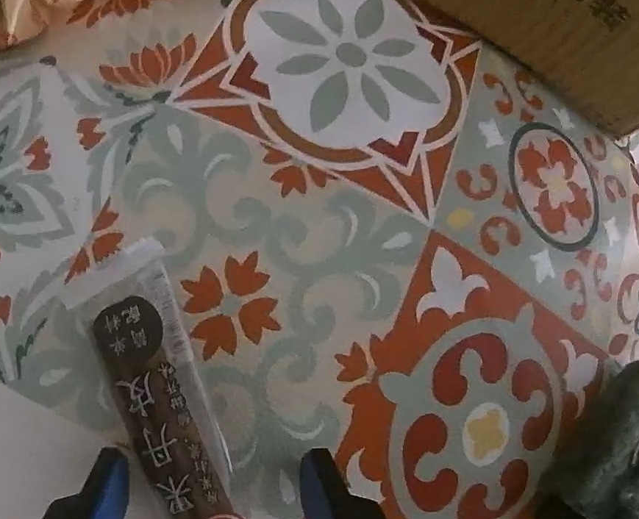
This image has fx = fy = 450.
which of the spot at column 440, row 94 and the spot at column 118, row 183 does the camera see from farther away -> spot at column 440, row 94
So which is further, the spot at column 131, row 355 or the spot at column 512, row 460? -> spot at column 512, row 460
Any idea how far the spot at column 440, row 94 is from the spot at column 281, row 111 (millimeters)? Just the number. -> 61
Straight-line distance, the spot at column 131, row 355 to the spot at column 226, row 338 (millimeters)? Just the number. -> 29
